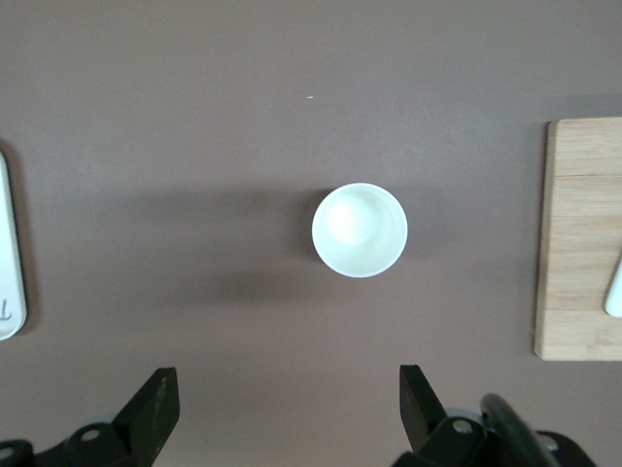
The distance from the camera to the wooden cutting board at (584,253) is 363 mm.
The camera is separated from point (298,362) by 409 mm.
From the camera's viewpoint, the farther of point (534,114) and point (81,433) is point (534,114).
